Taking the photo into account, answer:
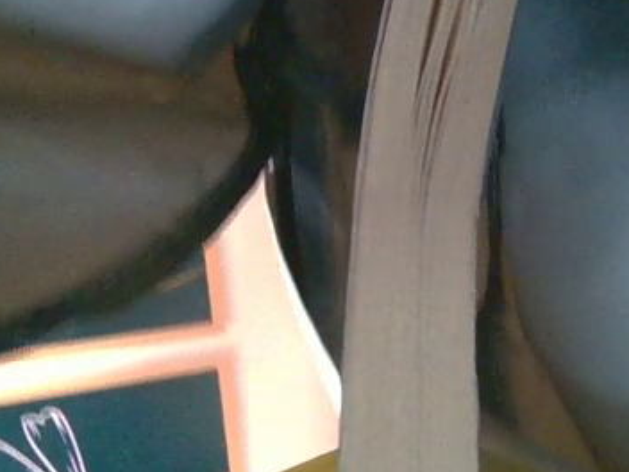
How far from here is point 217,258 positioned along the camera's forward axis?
684mm

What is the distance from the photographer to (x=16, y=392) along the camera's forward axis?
2.116 feet

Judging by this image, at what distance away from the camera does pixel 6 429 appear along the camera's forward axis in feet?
2.103

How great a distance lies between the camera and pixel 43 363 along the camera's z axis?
65.1cm

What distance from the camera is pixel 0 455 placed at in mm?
638

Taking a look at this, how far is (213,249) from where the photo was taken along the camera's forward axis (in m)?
0.684

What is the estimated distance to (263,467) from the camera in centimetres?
68.4

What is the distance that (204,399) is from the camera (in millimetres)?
677

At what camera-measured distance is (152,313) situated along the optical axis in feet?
2.204
